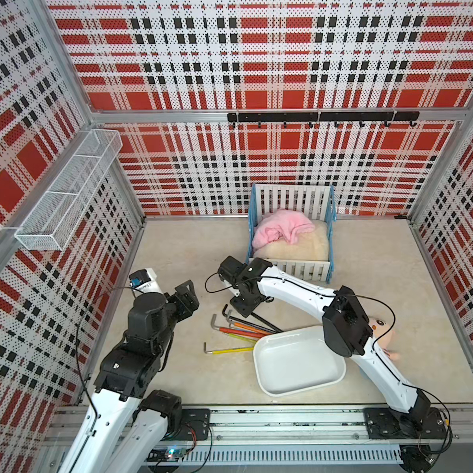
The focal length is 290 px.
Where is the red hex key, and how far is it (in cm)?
(214, 317), 94.2 cm
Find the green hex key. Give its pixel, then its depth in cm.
(231, 335), 90.9 cm
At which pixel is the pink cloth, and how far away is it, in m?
(285, 226), 0.983 m
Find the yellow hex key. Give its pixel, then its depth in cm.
(239, 349), 87.4 cm
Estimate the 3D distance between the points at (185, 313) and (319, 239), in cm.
57.0
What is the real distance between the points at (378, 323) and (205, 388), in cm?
52.6
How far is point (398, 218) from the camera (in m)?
1.26
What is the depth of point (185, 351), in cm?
87.5
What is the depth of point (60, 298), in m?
0.80
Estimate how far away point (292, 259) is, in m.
0.97
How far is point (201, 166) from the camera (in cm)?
110.1
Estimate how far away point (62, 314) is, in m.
0.80
